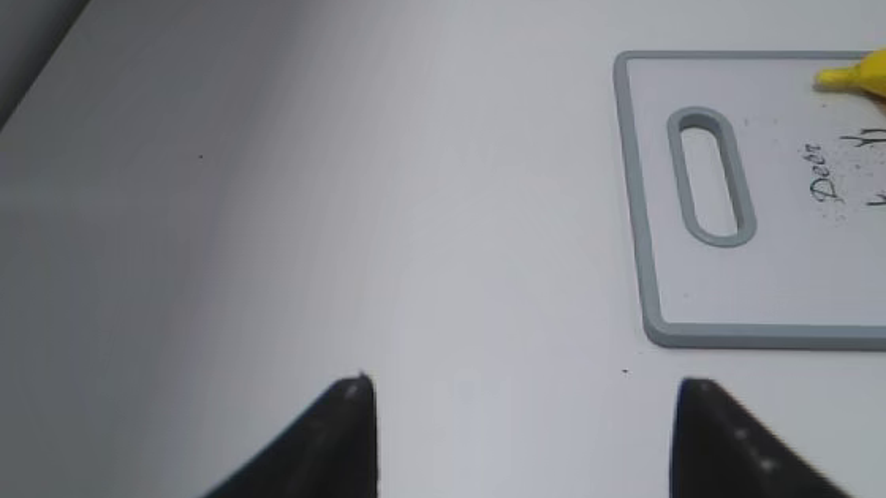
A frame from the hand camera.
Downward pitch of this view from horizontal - 51 degrees
